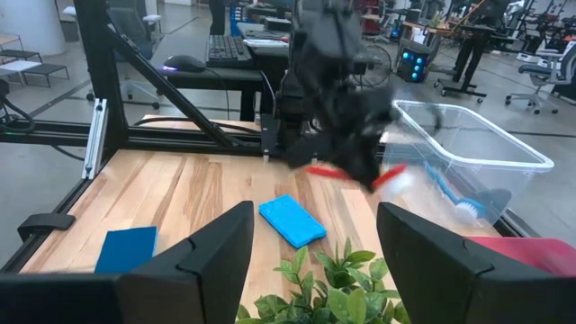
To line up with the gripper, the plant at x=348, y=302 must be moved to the left in this image.
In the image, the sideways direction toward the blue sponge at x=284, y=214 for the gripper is left.
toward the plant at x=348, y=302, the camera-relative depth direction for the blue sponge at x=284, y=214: closer
